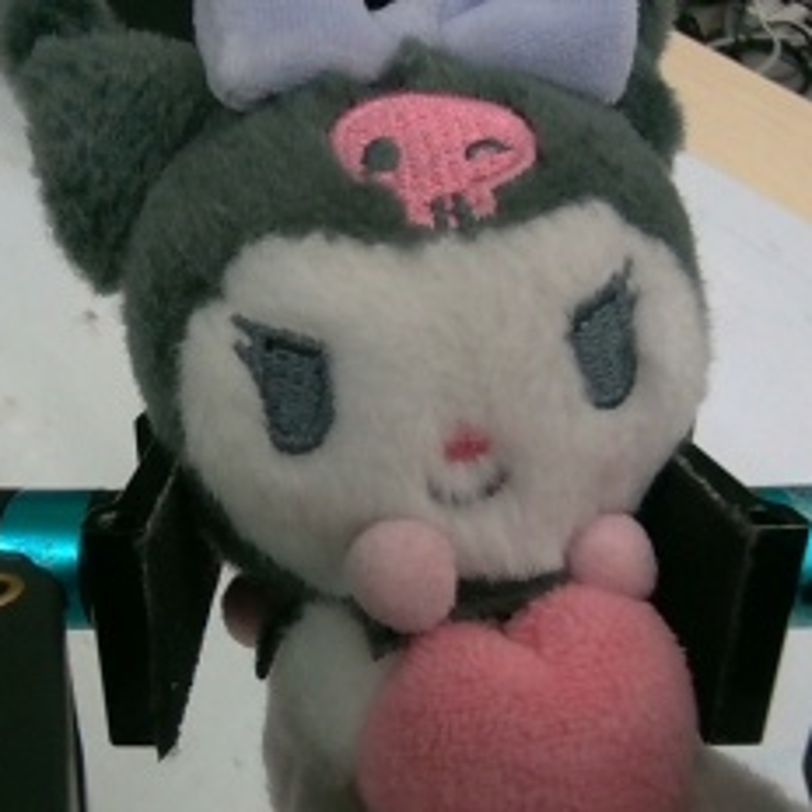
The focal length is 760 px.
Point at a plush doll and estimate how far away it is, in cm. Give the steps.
Location: (358, 190)
Endpoints: (176, 454), (704, 368)
Apparent size = sqrt((704 - 176)^2 + (454 - 368)^2) = 535 px
Physical size: about 5.1 cm
Depth = focal length * physical size / apparent size = 760 * 5.1 / 535 = 7.2 cm
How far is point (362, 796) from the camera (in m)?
0.066
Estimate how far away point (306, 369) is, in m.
0.065
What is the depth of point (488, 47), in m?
0.072
